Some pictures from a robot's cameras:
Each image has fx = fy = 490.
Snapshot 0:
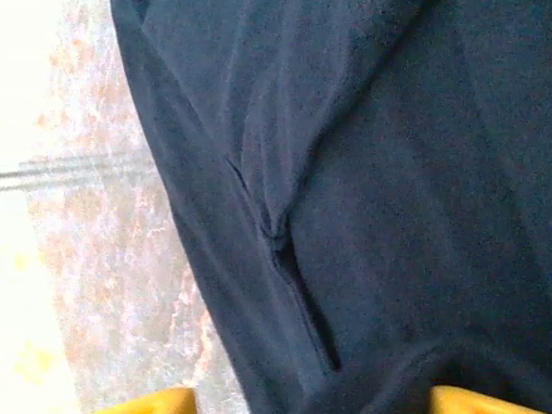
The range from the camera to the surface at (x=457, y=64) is one hundred fourteen millimetres.
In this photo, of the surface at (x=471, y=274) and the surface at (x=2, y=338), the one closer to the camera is the surface at (x=471, y=274).
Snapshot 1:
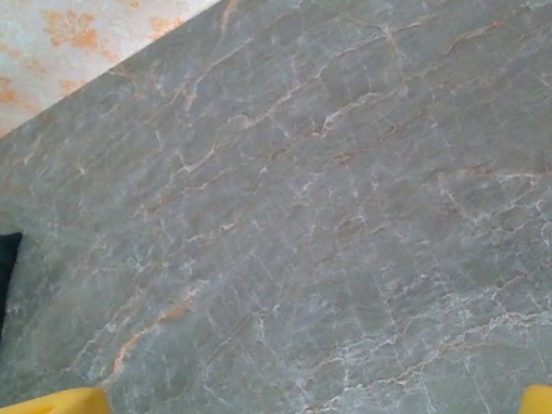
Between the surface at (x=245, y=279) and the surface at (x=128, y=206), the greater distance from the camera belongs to the surface at (x=128, y=206).
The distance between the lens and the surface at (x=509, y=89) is two hundred thirty-four millimetres.
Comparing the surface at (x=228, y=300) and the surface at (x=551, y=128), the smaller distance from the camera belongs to the surface at (x=551, y=128).
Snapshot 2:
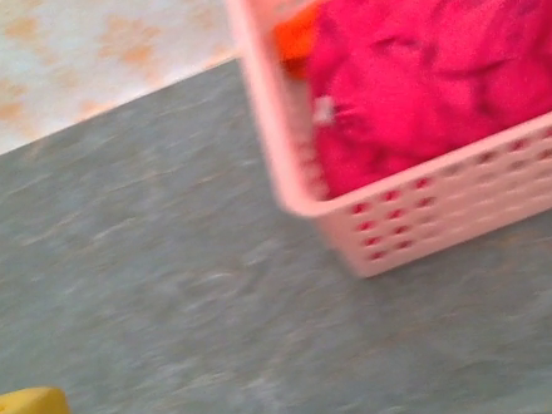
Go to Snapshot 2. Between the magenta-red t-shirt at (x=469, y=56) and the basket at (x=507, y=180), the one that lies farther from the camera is the magenta-red t-shirt.
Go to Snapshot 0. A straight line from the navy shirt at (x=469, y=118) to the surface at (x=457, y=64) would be thirteen millimetres long.
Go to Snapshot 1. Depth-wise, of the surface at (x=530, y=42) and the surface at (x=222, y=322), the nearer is the surface at (x=530, y=42).
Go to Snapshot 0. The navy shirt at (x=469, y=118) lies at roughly one hundred thirteen millimetres from the camera.
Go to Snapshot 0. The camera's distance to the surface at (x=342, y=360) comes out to one hundred fifty-eight millimetres.
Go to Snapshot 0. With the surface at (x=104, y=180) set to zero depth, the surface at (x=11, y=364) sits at two hundred eighty-three millimetres.
